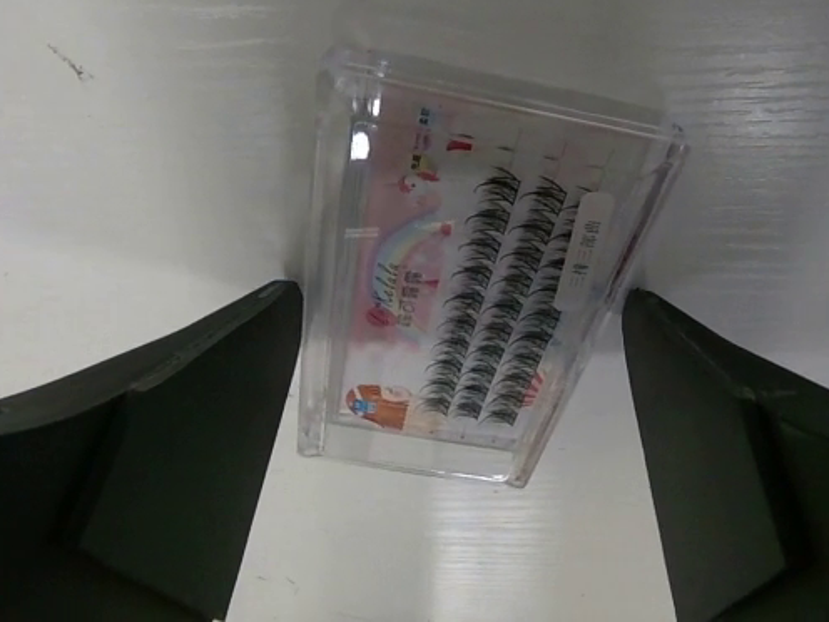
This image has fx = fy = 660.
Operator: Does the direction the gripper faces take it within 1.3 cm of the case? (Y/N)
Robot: N
